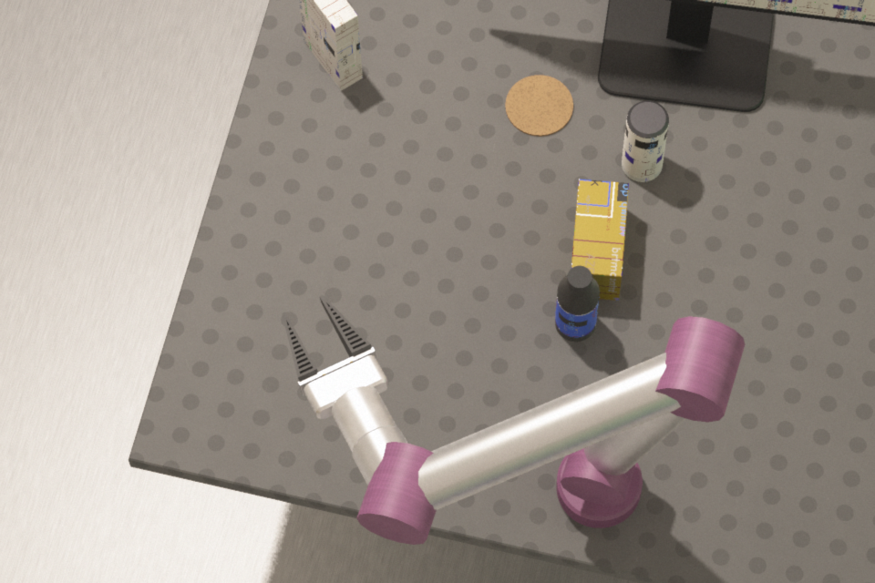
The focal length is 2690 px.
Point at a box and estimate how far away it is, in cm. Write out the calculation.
Pixel: (601, 233)
Opposite edges: (574, 237), (623, 241)
Apparent size = sqrt((623 - 574)^2 + (241 - 237)^2) = 49 px
Actual size: about 6.2 cm
Depth = focal length * actual size / apparent size = 2690 * 6.2 / 49 = 340.4 cm
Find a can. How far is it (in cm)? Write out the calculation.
Pixel: (644, 141)
Opposite edges: (625, 139), (665, 143)
Apparent size = sqrt((665 - 625)^2 + (143 - 139)^2) = 40 px
Actual size: about 5.0 cm
Depth = focal length * actual size / apparent size = 2690 * 5.0 / 40 = 336.2 cm
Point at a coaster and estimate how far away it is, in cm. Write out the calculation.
Pixel: (539, 106)
Opposite edges: (506, 105), (572, 105)
Apparent size = 572 - 506 = 66 px
Actual size: about 8.7 cm
Depth = focal length * actual size / apparent size = 2690 * 8.7 / 66 = 354.6 cm
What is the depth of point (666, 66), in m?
3.547
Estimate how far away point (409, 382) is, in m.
3.381
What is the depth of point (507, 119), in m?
3.528
